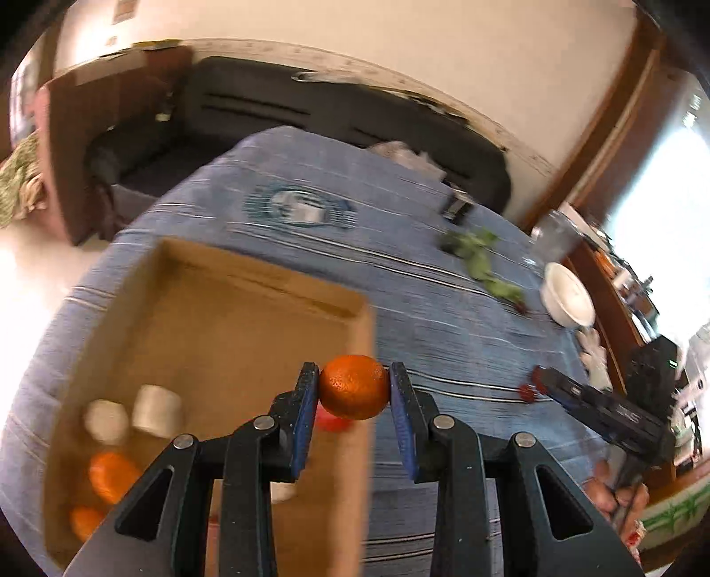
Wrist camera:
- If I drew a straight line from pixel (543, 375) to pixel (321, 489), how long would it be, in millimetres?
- 206 mm or so.
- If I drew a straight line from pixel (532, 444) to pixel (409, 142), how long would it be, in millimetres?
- 1293 mm or so.
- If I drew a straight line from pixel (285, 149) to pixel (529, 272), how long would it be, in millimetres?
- 553 mm or so.
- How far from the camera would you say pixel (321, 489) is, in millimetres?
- Somewhere near 157 mm.
